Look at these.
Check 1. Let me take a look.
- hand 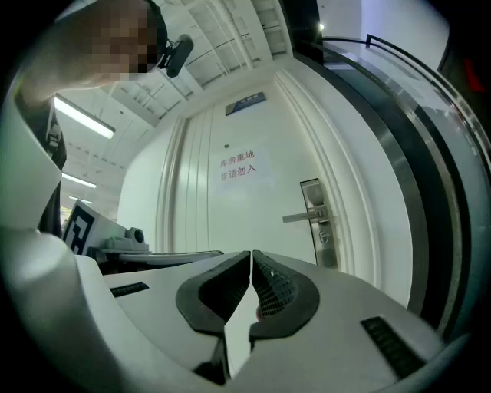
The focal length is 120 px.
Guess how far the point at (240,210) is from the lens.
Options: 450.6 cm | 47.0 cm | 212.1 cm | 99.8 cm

47.0 cm

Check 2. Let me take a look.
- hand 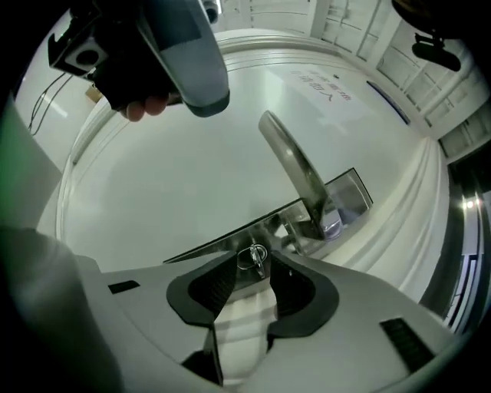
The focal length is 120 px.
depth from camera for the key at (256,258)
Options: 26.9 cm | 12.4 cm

12.4 cm

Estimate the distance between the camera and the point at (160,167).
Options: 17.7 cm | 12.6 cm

17.7 cm

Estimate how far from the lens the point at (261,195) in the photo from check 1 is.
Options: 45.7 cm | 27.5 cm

45.7 cm

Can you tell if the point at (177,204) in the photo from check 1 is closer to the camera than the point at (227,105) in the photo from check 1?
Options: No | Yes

Yes

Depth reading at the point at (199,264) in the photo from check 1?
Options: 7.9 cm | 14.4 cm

7.9 cm

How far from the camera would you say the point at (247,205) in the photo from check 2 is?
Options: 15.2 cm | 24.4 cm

15.2 cm

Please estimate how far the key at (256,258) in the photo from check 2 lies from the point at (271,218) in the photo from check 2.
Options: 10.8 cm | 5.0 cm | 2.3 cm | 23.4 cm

5.0 cm

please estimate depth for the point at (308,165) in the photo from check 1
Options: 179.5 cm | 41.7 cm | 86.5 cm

41.7 cm

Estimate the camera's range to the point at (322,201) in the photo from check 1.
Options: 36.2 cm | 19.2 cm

36.2 cm

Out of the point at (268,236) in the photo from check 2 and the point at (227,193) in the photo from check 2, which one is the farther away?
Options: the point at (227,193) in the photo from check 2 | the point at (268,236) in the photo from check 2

the point at (227,193) in the photo from check 2

